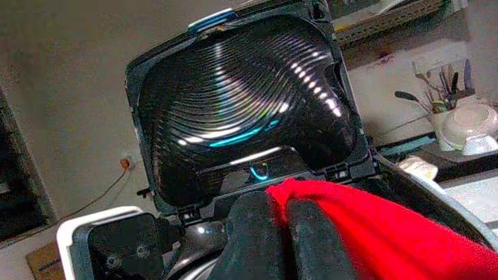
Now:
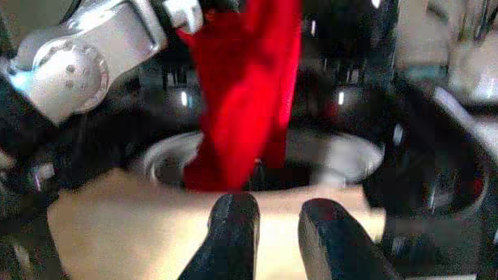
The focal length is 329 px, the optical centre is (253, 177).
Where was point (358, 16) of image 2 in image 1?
[328, 129]
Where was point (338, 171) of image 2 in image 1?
hidden
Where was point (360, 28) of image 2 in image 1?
[333, 137]
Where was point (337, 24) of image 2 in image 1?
[312, 140]
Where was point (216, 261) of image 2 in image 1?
on the gripper
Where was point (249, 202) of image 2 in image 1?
on the gripper
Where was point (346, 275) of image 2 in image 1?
on the gripper
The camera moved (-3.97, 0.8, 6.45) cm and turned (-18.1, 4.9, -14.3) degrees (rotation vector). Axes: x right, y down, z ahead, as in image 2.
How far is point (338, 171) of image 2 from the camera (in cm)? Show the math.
Match in image 1: hidden, so can't triangulate
Estimated depth ≈ 61.7 cm
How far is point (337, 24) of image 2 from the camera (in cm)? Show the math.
Match in image 1: (312, 140)
Lens distortion: small
Corrected for the turn = (312, 140) rotated by (18.1, -4.9, 14.3) degrees = (308, 43)
Parallax in x = 308 - 337 = -29 px
Pixels from centre = 308 - 253 = 55 px
Depth = (focal length × move right - pixels from centre × move ahead) / parallax = (329 × (-3.97) - 55 × 6.45) / (-29) = (-1306.13 - 354.75) / (-29) = -1660.88 / (-29) = 57.3 cm
